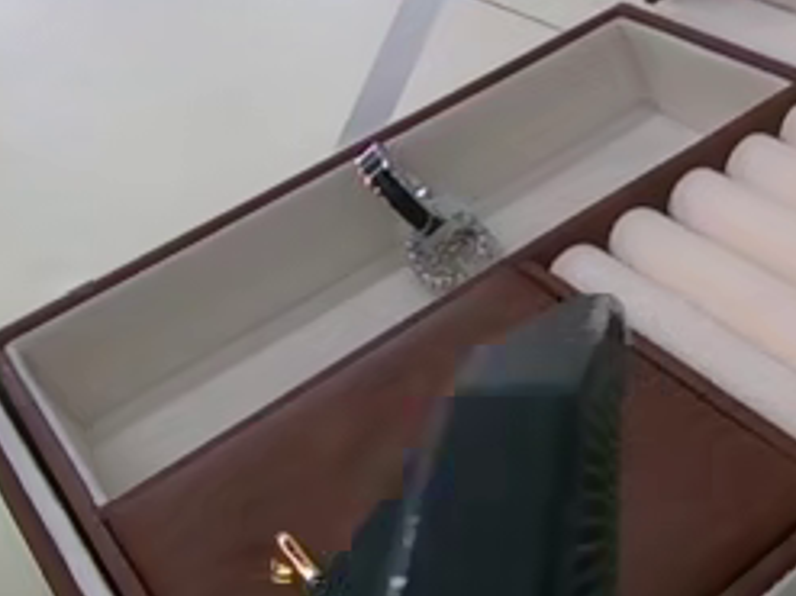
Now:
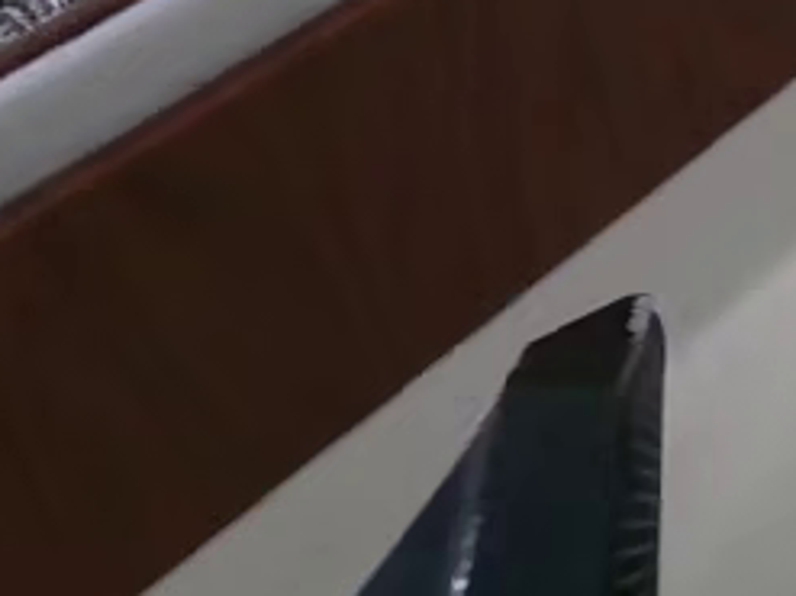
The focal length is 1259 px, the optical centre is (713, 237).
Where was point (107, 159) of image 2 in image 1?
out of view
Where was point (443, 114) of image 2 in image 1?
out of view
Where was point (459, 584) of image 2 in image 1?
on the gripper
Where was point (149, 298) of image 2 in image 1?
out of view
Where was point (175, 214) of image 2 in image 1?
out of view
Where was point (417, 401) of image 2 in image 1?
out of view
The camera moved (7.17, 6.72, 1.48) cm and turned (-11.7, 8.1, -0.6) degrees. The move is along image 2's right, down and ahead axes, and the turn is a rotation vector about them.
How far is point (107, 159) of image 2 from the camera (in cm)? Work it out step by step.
Match in image 1: out of view, so can't triangulate
Depth: about 10.8 cm
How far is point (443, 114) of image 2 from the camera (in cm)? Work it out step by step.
Match in image 1: out of view, so can't triangulate
Depth: about 13.3 cm
